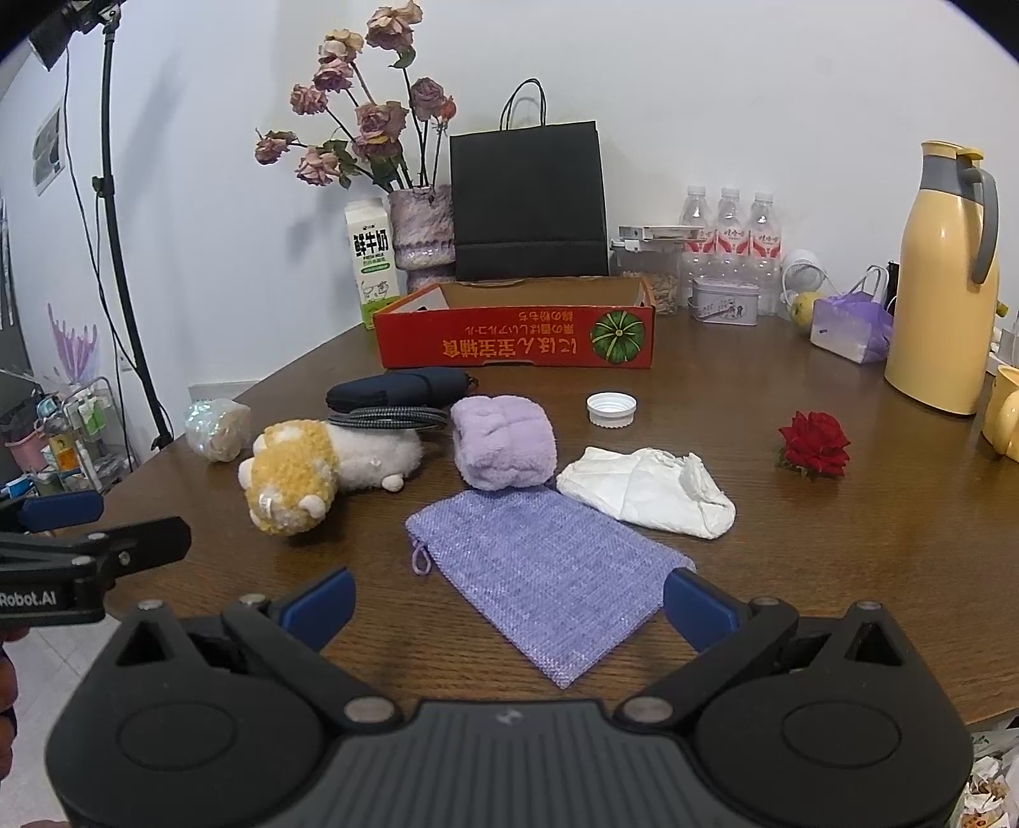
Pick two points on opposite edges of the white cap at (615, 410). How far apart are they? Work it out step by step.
Real size ≈ 4.1 cm
Edges: (586, 410), (636, 410)
Size in the image = 636 − 586 = 50 px
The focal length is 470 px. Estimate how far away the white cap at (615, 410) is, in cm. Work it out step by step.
Depth = focal length × real size ÷ size in the image = 470 × 4.1 ÷ 50 = 38.5 cm
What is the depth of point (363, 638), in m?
0.212
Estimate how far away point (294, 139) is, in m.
0.646
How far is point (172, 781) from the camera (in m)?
0.034
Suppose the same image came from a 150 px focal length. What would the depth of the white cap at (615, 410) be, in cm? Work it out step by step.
Depth = focal length × real size ÷ size in the image = 150 × 4.1 ÷ 50 = 12.3 cm
